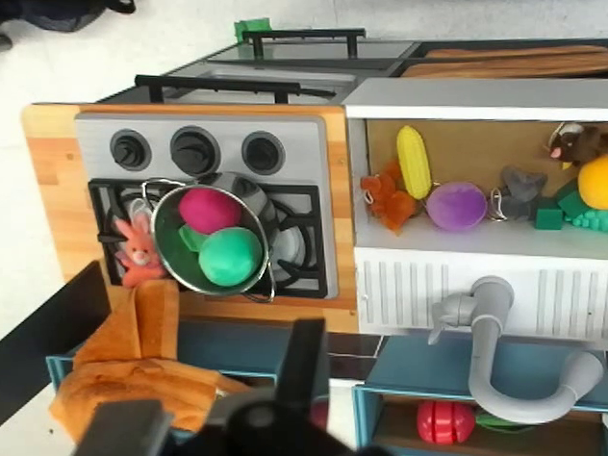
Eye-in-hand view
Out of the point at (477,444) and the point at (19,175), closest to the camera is the point at (477,444).
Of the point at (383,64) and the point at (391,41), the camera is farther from the point at (391,41).
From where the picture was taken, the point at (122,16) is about 152.3 centimetres away.
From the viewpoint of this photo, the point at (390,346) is 82.0 centimetres away.
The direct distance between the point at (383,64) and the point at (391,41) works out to 28.4 centimetres.
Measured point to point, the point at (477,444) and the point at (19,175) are 138.5 centimetres apart.
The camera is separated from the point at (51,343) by 88.0 centimetres.
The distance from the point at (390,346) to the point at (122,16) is 100.9 centimetres.
